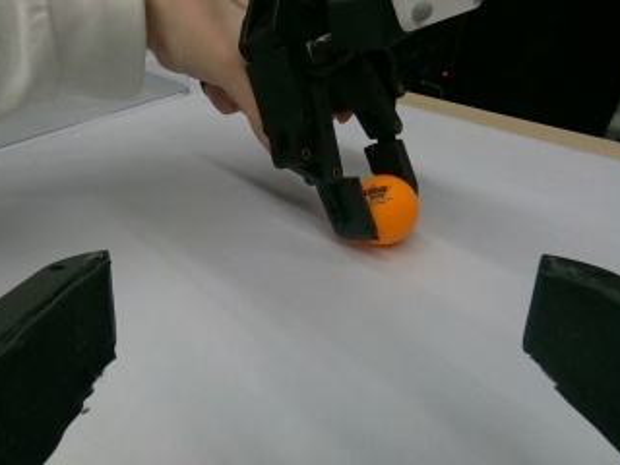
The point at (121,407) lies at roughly 16.6 cm from the camera.
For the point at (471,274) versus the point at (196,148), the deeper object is the point at (196,148).
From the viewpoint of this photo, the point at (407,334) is 20.2 cm away.
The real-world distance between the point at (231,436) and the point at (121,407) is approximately 4.8 cm.
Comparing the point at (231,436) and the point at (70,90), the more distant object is the point at (70,90).
